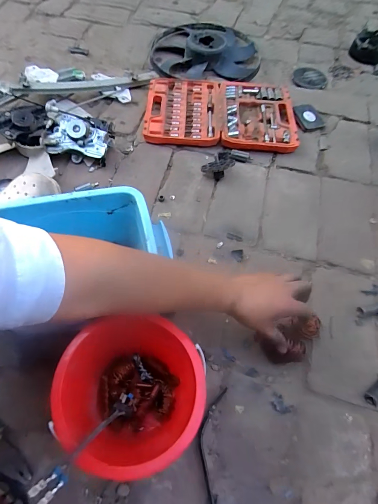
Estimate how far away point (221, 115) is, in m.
0.777
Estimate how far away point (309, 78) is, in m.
0.900
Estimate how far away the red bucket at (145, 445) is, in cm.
41.7
